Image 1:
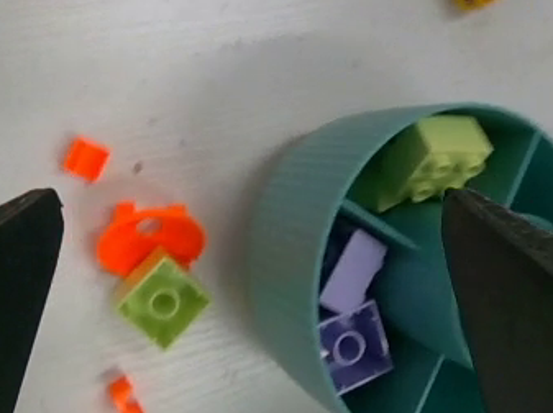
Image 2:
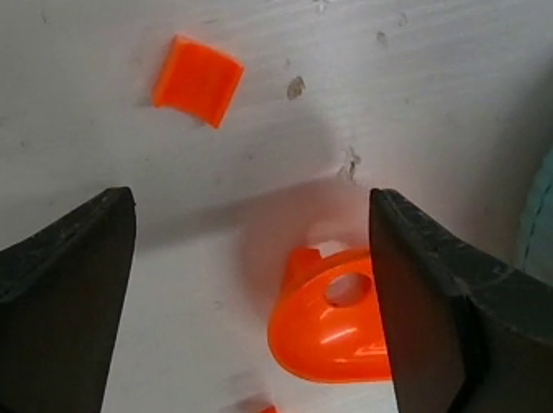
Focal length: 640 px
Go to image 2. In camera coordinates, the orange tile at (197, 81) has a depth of 5.8 inches.
